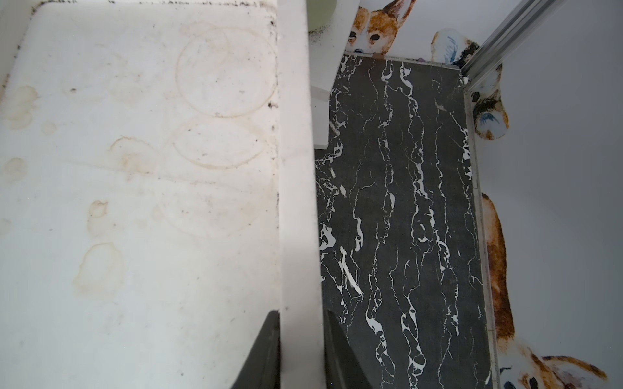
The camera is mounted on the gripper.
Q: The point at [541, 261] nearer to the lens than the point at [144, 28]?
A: No.
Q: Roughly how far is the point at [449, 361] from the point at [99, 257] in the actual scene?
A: Approximately 0.445 m.
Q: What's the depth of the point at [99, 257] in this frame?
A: Approximately 0.106 m.
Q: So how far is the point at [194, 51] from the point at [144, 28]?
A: Approximately 0.033 m.
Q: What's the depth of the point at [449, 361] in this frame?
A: Approximately 0.336 m.
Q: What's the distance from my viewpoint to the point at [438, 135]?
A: Approximately 0.431 m.
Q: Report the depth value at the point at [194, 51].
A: Approximately 0.129 m.
